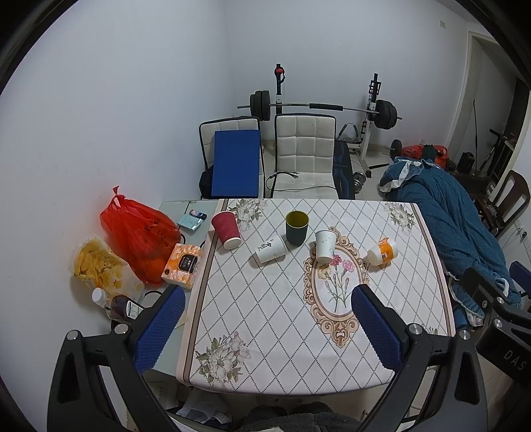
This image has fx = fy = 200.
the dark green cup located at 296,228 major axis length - 11.1 centimeters
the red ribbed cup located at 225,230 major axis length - 12.9 centimeters
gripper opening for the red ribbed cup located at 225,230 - 7.2 centimeters
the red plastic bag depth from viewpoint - 53.8 centimeters
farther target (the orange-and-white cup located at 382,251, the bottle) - the orange-and-white cup
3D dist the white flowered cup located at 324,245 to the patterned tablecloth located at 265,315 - 26.6 centimeters
